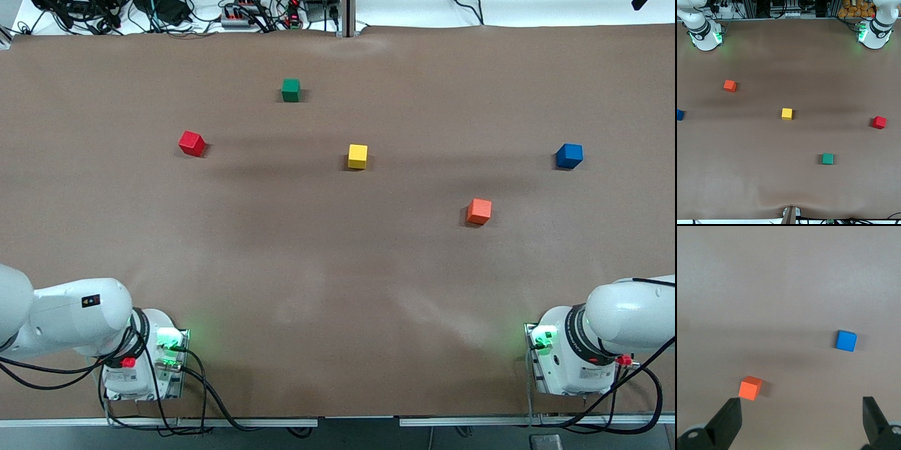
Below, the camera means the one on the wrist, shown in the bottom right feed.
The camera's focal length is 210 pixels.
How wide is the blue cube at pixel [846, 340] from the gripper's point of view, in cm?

My estimate is 5.4 cm.

